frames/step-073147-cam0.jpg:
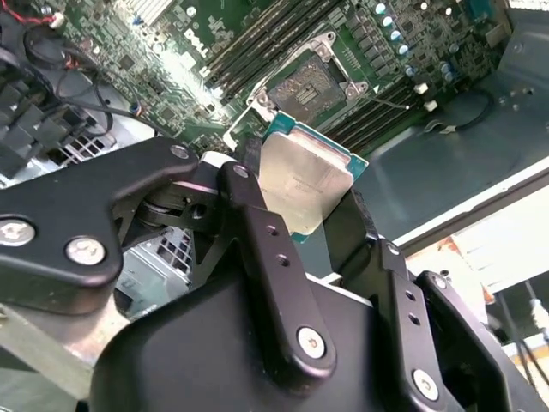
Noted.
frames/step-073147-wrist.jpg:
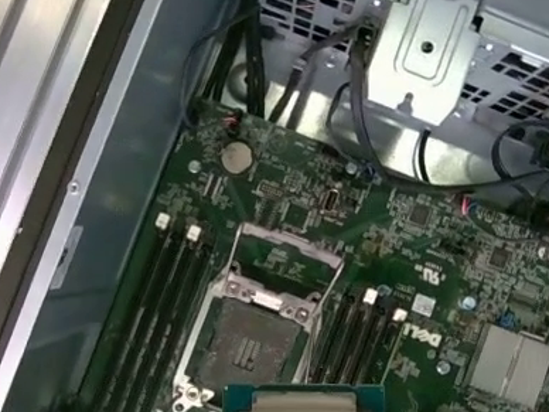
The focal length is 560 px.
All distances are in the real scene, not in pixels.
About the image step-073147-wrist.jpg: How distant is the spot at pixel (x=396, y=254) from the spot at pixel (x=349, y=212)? 4.0 cm
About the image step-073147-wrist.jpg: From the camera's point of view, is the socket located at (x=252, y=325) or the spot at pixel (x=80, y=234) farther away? the socket located at (x=252, y=325)
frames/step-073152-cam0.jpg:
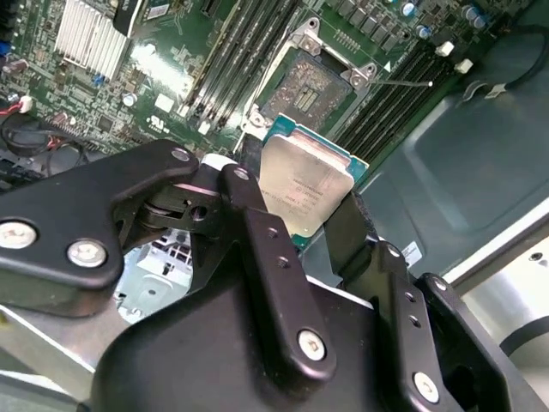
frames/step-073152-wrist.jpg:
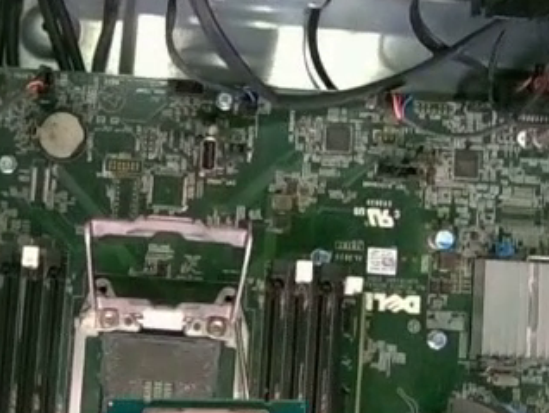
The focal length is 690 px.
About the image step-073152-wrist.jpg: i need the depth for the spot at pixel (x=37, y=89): 28.3 cm
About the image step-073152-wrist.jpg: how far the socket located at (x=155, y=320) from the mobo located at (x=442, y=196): 13.8 cm
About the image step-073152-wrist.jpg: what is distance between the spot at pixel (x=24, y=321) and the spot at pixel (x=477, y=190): 20.8 cm
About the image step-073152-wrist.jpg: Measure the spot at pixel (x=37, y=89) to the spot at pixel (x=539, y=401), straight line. 25.8 cm
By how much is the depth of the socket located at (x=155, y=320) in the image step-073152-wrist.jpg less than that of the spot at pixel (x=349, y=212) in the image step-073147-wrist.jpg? 7.2 cm
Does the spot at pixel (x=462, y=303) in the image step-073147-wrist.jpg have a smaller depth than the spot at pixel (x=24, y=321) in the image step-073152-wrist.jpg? no
